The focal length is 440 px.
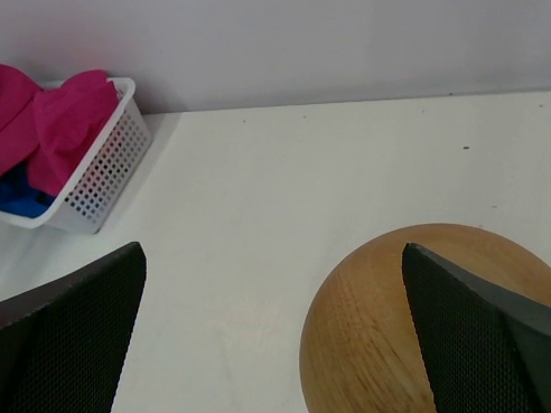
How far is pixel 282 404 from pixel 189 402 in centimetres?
10.6

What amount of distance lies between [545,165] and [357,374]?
1.176ft

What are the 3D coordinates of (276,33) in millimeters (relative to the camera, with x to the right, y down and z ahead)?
(1, -215, 537)

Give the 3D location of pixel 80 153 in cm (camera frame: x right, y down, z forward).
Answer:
(-27.5, -7.4, 61.4)

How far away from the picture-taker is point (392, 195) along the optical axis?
1.588 ft

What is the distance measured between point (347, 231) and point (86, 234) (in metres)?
0.42

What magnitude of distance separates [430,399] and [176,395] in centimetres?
37.3

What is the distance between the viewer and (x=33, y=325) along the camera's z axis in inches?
3.28

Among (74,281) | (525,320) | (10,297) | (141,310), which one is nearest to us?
(525,320)

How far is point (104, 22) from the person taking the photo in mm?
617

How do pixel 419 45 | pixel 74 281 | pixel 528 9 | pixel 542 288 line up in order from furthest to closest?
pixel 419 45 > pixel 528 9 > pixel 542 288 > pixel 74 281

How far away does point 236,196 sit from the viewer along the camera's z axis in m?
0.58

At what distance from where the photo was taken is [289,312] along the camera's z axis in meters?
0.46

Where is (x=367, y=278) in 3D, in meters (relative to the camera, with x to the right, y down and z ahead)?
(0.042, 0.032, 0.198)

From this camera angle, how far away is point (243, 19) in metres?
0.53

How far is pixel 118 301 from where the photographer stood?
0.12 metres

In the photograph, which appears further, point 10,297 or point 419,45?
point 10,297

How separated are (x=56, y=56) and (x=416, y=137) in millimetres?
600

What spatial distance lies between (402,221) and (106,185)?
0.43 meters

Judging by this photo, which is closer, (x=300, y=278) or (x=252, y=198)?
(x=300, y=278)

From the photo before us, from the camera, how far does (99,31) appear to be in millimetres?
638

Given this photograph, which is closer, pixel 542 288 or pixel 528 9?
pixel 542 288

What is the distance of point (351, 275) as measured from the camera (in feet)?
0.68
